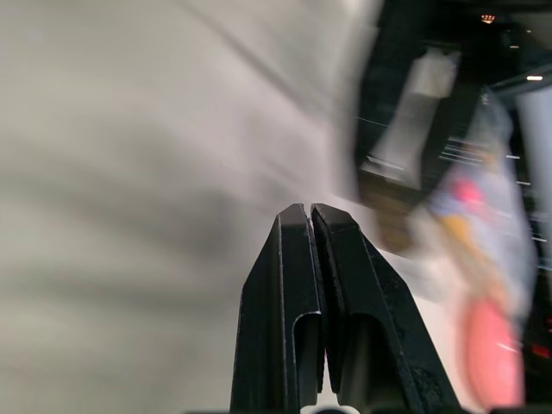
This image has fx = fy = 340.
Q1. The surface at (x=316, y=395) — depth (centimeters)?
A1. 6.4 centimeters

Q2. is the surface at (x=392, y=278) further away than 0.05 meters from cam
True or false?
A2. true

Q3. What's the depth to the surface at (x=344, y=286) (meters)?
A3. 0.063 meters

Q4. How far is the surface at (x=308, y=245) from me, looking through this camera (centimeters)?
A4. 7.3 centimeters

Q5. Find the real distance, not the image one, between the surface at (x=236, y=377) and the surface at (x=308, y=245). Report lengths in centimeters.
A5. 3.0 centimeters

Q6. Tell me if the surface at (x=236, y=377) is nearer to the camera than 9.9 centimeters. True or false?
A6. true

